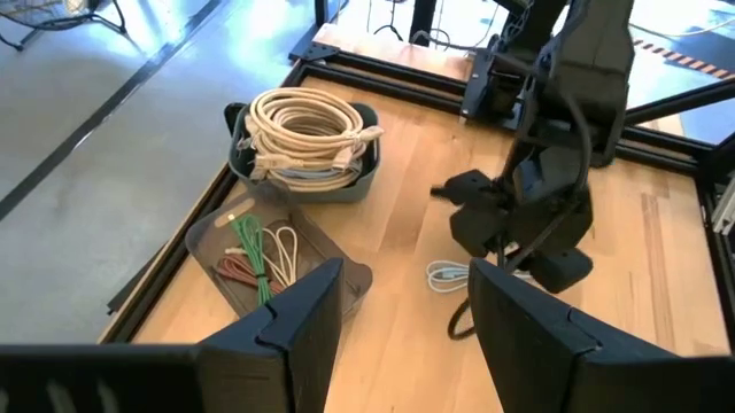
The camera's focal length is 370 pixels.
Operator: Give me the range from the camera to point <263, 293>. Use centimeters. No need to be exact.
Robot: 46
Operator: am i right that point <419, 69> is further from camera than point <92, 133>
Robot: No
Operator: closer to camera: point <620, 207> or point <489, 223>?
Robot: point <489, 223>
